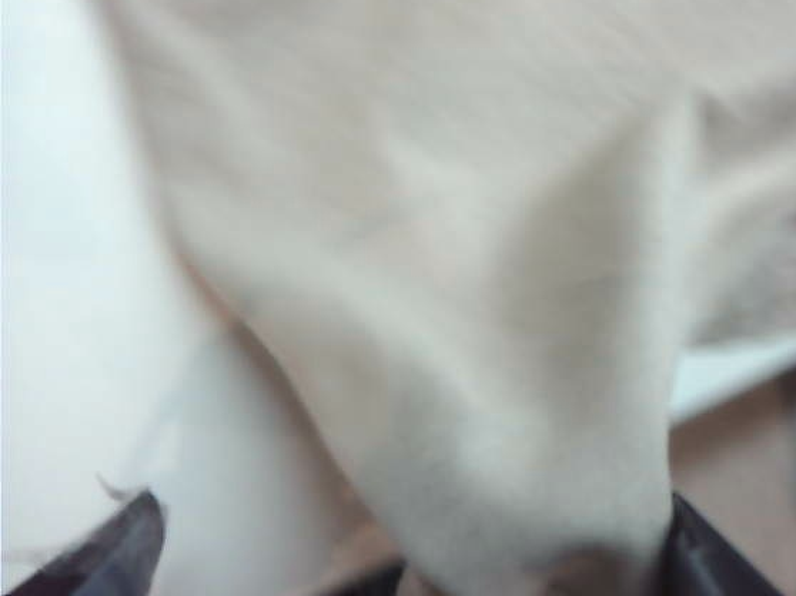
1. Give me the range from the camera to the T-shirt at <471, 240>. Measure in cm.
~19.1 centimetres.
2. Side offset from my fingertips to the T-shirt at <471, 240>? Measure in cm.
Right by 0.9 centimetres.
